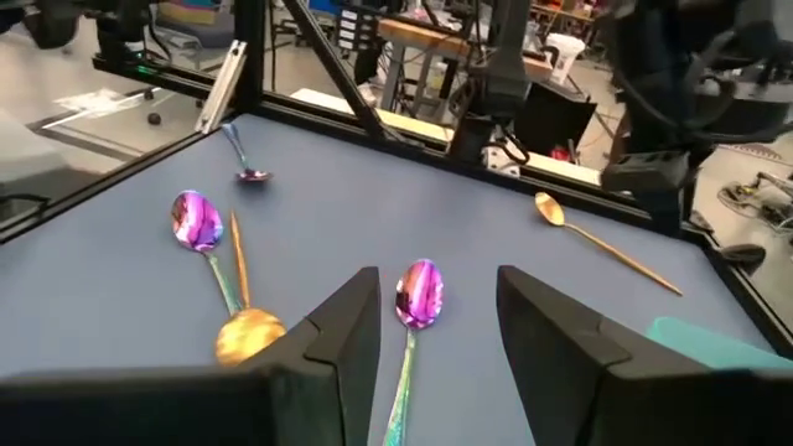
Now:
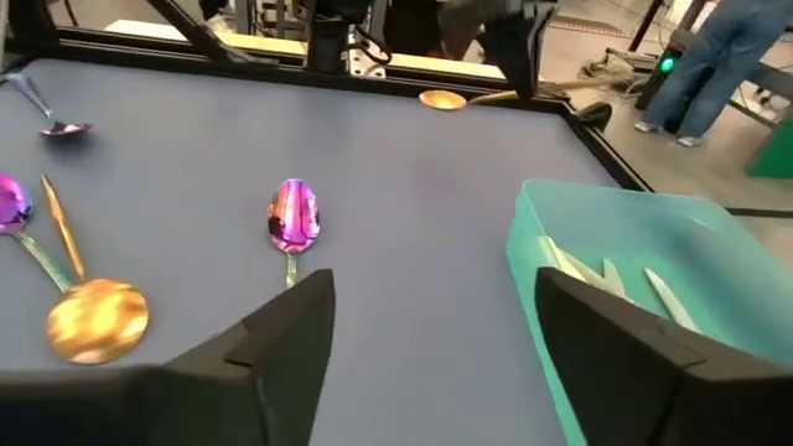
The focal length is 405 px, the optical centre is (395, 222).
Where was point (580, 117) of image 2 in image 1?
[724, 254]
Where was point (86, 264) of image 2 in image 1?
[251, 294]
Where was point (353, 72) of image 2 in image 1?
[490, 166]
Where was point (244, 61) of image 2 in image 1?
[396, 140]
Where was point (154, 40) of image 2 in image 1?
[329, 111]
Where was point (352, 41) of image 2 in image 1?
[494, 138]
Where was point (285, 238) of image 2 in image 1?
[411, 313]
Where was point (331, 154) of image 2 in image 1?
[459, 240]
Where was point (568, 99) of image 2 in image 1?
[710, 231]
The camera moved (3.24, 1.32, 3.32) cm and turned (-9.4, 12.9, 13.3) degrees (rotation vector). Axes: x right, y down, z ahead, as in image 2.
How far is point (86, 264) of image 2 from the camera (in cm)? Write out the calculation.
Match in image 1: (251, 294)
Lens distortion: small
Without the rotation = (251, 294) rotated by (9.4, -12.9, -13.3) degrees = (158, 276)
Parallax in x = 158 - 86 = 72 px
Pixels from centre = 158 - 395 = -237 px
Depth = (focal length * move right - pixels from centre * move ahead) / parallax = (405 * 3.24 - (-237) * 3.32) / 72 = (1312.2 - (-786.84)) / 72 = 2099.04 / 72 = 29.2 cm
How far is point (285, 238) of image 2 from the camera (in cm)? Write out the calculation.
Match in image 1: (411, 313)
Lens distortion: small
Without the rotation = (411, 313) rotated by (9.4, -12.9, -13.3) degrees = (333, 251)
Parallax in x = 333 - 285 = 48 px
Pixels from centre = 333 - 395 = -62 px
Depth = (focal length * move right - pixels from centre * move ahead) / parallax = (405 * 3.24 - (-62) * 3.32) / 48 = (1312.2 - (-205.84)) / 48 = 1518.04 / 48 = 31.6 cm
